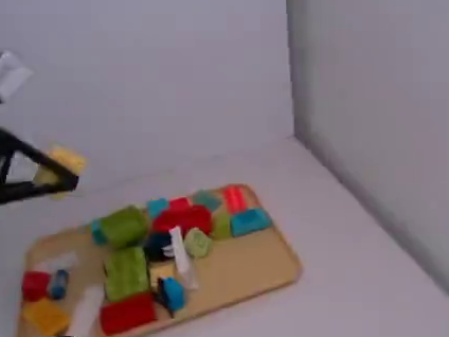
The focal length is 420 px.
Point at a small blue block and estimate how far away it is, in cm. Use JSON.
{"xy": [252, 220], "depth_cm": 66.0}
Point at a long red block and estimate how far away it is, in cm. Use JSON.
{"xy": [127, 314], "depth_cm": 52.2}
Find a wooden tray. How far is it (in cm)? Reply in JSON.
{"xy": [248, 266], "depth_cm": 60.4}
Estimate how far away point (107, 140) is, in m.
0.771
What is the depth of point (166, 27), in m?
0.706
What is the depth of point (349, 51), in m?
0.643
